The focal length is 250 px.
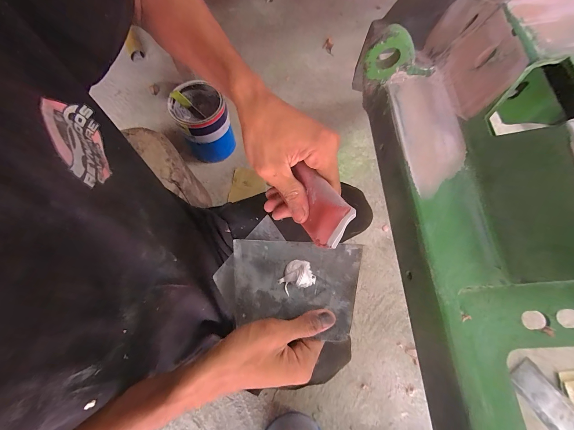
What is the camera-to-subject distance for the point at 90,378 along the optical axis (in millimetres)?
210

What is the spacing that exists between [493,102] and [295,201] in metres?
0.20

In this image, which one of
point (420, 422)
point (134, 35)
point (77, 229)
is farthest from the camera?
point (134, 35)

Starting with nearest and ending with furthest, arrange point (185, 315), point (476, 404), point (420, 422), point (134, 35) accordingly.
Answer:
point (476, 404), point (185, 315), point (420, 422), point (134, 35)

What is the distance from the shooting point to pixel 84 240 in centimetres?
20.8

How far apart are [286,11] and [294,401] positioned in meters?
1.63

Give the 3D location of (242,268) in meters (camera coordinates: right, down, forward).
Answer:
(-0.050, 0.060, 0.277)

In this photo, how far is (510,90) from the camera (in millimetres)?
214

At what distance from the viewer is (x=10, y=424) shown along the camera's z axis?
155 millimetres

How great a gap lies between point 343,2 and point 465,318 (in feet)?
5.24

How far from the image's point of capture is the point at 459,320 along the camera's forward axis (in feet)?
0.65

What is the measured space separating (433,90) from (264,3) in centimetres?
137.4

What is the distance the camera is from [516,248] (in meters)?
0.20

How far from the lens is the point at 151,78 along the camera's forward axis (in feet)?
3.50

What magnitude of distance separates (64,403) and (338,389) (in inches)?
25.79

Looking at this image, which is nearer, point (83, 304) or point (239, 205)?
point (83, 304)

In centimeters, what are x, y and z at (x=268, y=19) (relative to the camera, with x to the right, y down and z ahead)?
(-9.0, -97.1, 124.1)

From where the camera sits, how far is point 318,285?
0.869 feet

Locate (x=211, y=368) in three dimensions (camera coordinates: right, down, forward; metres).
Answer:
(-0.066, 0.134, 0.217)

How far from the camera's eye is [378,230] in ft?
2.69

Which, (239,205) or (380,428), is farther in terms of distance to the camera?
(380,428)

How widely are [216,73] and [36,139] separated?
16.8cm

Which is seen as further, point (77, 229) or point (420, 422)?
point (420, 422)
